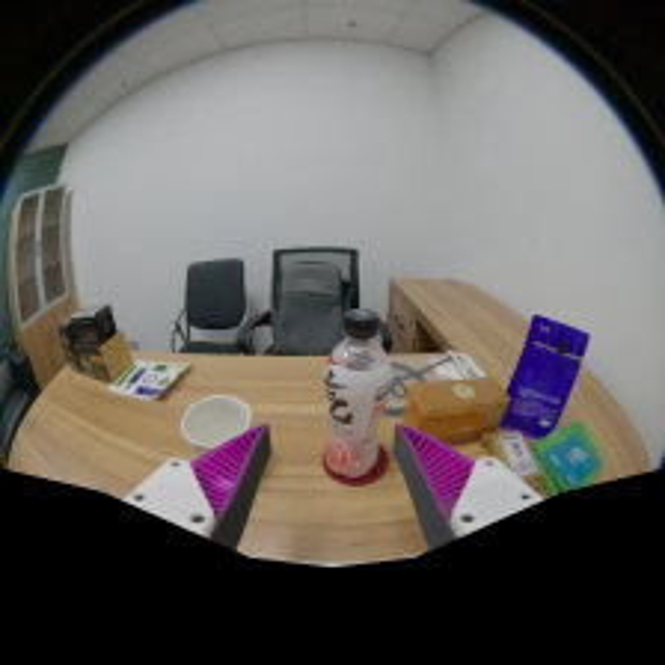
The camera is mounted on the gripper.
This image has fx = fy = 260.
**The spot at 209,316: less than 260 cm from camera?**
yes

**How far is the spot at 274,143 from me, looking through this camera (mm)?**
1227 mm

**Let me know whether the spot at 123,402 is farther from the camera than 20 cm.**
yes

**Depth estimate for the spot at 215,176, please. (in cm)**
127.3 cm

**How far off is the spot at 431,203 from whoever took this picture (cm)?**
141.9 cm

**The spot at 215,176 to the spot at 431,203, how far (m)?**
1.373 m

